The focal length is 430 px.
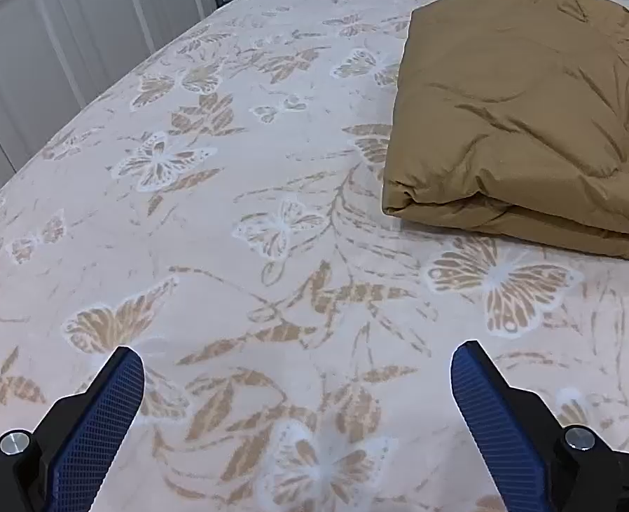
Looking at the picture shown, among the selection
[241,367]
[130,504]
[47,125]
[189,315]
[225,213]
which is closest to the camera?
[130,504]

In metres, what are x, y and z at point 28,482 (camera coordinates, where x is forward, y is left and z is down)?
(0.061, 0.053, 0.044)

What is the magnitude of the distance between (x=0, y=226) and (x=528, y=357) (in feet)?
1.70

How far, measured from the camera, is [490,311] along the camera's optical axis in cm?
26.5

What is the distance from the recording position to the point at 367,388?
24.2 centimetres

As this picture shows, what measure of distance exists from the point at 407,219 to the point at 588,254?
0.15 meters

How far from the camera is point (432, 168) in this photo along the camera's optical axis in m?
0.28

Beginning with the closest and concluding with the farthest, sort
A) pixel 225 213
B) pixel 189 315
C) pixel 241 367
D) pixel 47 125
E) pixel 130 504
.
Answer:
pixel 130 504, pixel 241 367, pixel 189 315, pixel 225 213, pixel 47 125

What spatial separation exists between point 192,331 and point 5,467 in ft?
0.73

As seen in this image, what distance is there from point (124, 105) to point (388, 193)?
44.3 cm

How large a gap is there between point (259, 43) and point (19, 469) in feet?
2.29

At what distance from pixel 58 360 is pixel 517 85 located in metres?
0.39

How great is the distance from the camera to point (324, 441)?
222 mm

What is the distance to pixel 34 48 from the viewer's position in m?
0.94

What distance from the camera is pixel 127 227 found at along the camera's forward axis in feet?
1.20

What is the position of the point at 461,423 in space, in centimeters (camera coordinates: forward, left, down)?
(21.7, -8.1, 9.3)

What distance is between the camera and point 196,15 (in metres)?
1.61

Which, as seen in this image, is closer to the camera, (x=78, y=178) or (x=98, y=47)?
(x=78, y=178)

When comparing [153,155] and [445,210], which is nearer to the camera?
[445,210]

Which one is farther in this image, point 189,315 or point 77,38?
point 77,38

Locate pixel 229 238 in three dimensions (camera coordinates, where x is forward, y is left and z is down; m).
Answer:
(0.340, 0.067, -0.014)

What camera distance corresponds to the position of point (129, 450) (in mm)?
224

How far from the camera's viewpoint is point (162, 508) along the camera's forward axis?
7.89 inches
